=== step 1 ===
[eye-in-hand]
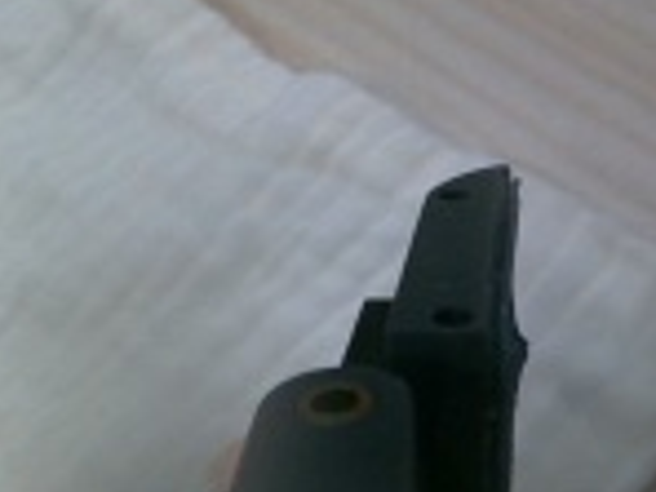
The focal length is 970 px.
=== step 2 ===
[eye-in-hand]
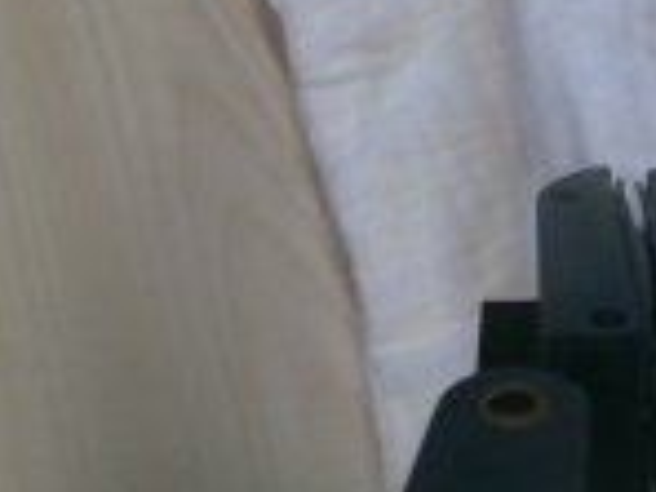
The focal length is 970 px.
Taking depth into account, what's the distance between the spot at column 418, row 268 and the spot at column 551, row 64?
45 millimetres
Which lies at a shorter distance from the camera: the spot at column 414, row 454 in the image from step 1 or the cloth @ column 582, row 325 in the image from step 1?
The spot at column 414, row 454 in the image from step 1
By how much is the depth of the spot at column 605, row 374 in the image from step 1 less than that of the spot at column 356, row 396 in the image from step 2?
52 millimetres
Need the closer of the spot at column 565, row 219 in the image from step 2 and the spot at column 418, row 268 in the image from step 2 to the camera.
The spot at column 565, row 219 in the image from step 2
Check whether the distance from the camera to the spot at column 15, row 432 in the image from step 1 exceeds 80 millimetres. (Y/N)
Y
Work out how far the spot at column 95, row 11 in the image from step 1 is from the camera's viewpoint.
182 millimetres
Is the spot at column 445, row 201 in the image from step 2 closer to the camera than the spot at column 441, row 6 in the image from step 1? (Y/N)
N
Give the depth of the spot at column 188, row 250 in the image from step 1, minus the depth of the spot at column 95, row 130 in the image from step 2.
-75 millimetres
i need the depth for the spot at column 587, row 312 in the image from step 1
122 millimetres
